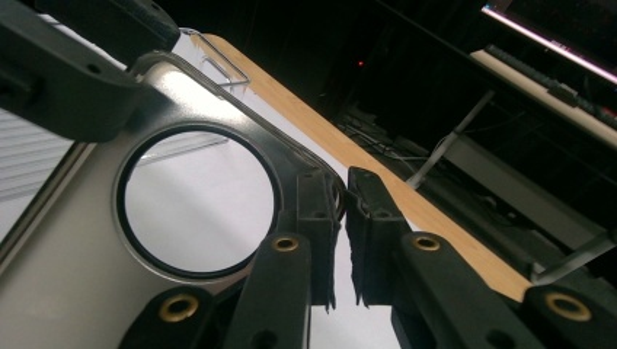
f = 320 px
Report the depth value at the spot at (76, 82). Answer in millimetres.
70
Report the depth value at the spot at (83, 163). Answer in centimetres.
8.3
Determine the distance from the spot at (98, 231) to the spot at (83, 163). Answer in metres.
0.019
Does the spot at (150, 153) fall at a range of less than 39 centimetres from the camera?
yes
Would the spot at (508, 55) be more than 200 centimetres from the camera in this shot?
no
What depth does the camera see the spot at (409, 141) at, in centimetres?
210.0
